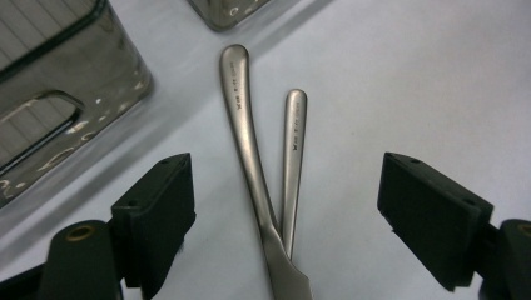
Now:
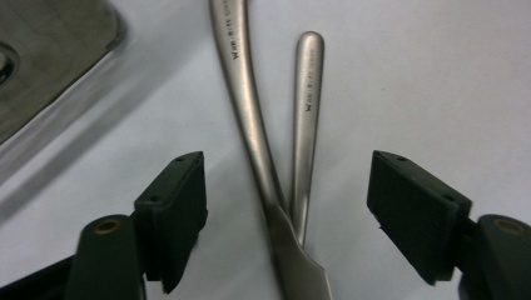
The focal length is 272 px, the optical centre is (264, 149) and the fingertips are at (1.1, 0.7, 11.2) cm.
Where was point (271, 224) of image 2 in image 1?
[264, 241]
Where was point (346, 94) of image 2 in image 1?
[324, 137]
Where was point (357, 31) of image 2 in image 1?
[332, 89]
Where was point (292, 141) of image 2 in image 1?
[282, 174]
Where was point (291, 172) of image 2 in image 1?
[281, 199]
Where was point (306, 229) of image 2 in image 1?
[293, 244]
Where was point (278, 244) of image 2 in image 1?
[270, 257]
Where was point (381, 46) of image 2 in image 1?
[350, 101]
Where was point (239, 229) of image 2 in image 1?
[235, 242]
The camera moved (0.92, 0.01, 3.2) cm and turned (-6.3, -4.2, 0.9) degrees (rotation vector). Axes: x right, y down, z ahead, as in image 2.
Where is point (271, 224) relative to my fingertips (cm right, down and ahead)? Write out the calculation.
Match in image 1: (264, 241)
Lens distortion: small
Corrected for the turn = (264, 241) rotated by (6.3, 4.2, -0.9) degrees = (285, 209)
Shift in y = 209 - 224 = -15 px
Pixels from centre = 209 - 149 = 60 px
Depth = (focal length * move down - pixels from centre * move ahead) / shift = (272 * 0.01 - 60 * 3.2) / (-15) = (2.72 - 192) / (-15) = -189.28 / (-15) = 12.6 cm
Right of the camera = (x - centre x) * depth / focal length = (271 - 264) * 12.6 / 272 = 0.3 cm
Down from the camera = (y - centre y) * depth / focal length = (224 - 149) * 12.6 / 272 = 3.5 cm
Offset = (right, down, depth) - fingertips = (0.3, 3.5, 12.6) - (1.1, 0.7, 11.2) = (-0.8, 2.8, 1.4) cm
Between the fingers? no
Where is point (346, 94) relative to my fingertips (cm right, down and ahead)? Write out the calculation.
Match in image 1: (324, 137)
Lens distortion: small
Corrected for the turn = (324, 137) rotated by (6.3, 4.2, -0.9) degrees = (346, 105)
Shift in y = 105 - 94 = 11 px
Pixels from centre = 105 - 149 = -44 px
Depth = (focal length * move down - pixels from centre * move ahead) / shift = (272 * 0.01 - (-44) * 3.2) / 11 = (2.72 - (-140.8)) / 11 = 143.52 / 11 = 13.0 cm
Right of the camera = (x - centre x) * depth / focal length = (346 - 264) * 13.0 / 272 = 3.9 cm
Down from the camera = (y - centre y) * depth / focal length = (94 - 149) * 13.0 / 272 = -2.6 cm
Offset = (right, down, depth) - fingertips = (3.9, -2.6, 13.0) - (1.1, 0.7, 11.2) = (2.8, -3.3, 1.8) cm
Between the fingers? no
